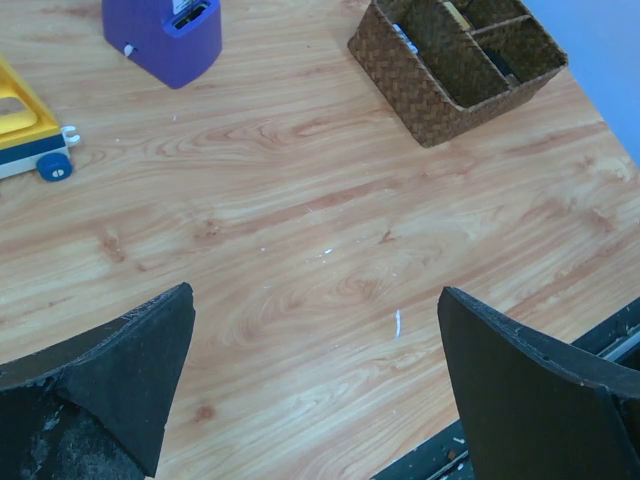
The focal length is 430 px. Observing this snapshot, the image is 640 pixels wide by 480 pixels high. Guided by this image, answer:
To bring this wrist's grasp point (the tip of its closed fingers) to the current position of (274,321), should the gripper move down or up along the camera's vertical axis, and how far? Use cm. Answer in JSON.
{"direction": "down", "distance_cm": 5.9}

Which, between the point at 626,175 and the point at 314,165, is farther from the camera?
the point at 626,175

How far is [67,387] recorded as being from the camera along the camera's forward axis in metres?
0.073

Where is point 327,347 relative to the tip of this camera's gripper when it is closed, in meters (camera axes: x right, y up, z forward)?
(0.009, -0.086, 0.271)

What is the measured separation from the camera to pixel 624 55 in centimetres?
70.9

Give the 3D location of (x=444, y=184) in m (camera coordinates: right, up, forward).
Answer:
(0.159, 0.071, 0.552)

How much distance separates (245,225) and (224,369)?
144 millimetres

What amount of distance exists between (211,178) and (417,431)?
1.073 ft

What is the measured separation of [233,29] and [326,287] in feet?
1.139

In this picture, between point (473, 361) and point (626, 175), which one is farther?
point (626, 175)

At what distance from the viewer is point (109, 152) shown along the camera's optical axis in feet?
1.405

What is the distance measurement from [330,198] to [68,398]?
0.426m

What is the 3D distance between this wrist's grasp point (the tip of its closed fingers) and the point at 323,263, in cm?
30.5

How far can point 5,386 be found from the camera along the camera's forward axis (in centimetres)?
6.4

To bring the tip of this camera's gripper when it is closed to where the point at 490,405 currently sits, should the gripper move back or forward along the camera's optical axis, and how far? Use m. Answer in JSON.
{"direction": "back", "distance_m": 0.044}

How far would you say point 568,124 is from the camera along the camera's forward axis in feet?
2.255

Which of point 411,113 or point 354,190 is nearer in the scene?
point 354,190

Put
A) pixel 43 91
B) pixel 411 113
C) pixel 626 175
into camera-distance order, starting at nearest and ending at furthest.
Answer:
1. pixel 43 91
2. pixel 411 113
3. pixel 626 175

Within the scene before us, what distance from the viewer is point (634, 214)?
65.3cm

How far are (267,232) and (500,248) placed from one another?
29.6 cm

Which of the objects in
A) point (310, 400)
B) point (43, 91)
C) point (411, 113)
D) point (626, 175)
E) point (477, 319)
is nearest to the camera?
point (477, 319)

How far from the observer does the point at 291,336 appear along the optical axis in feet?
1.358

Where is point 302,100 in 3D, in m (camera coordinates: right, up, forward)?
(-0.022, 0.171, 0.532)

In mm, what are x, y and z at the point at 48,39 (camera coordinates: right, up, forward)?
(-288, 212, 455)

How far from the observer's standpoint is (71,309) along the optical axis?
0.363 metres

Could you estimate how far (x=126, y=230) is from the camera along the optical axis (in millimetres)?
403

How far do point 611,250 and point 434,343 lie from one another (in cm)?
33.8
